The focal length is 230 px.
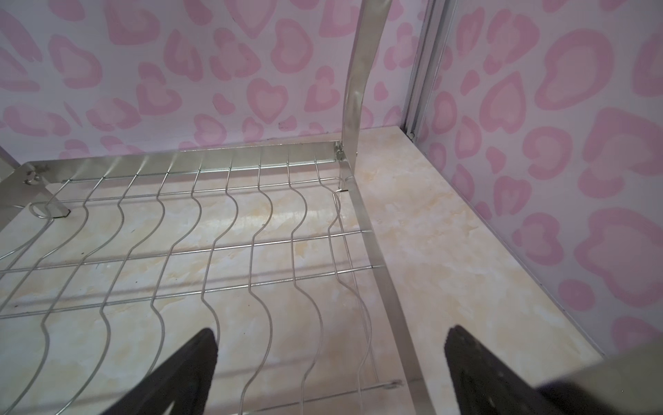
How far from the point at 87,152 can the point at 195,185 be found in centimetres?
24.4

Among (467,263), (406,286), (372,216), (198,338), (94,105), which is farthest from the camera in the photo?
(94,105)

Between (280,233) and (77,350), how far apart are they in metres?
0.200

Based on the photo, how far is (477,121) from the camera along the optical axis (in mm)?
370

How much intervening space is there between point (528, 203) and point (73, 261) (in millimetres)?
560

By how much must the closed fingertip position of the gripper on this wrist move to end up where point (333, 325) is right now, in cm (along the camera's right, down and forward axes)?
(0.4, 5.2, 12.2)

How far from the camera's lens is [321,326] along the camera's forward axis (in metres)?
0.216

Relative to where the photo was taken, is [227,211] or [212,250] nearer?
[212,250]

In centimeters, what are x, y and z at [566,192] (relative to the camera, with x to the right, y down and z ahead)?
(27.6, -1.8, 26.8)

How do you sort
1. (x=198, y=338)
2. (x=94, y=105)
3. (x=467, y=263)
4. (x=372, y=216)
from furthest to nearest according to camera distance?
(x=94, y=105)
(x=372, y=216)
(x=467, y=263)
(x=198, y=338)

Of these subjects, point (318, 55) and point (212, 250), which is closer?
point (212, 250)

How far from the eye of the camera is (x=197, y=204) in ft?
1.055

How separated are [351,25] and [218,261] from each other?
393 mm

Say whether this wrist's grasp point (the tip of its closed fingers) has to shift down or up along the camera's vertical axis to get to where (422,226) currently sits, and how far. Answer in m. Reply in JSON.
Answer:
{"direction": "up", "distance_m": 0.029}

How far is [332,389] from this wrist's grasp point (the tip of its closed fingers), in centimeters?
12.2

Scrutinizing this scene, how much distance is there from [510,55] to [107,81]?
582 mm

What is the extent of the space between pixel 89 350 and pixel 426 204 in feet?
1.274

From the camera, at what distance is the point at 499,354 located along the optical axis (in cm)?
20.5

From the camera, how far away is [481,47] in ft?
1.126

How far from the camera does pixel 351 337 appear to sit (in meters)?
0.211

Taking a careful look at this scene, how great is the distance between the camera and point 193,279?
9.71 inches

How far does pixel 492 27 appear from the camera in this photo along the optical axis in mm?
322

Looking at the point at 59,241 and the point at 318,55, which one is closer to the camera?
the point at 59,241

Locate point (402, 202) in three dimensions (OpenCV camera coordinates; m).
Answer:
(0.106, -0.007, 0.331)

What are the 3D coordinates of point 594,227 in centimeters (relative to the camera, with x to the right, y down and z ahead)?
(28.6, 1.9, 24.8)

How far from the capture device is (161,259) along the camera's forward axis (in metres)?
0.262

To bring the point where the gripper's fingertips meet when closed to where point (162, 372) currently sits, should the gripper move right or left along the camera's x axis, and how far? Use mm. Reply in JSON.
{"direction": "left", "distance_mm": 51}
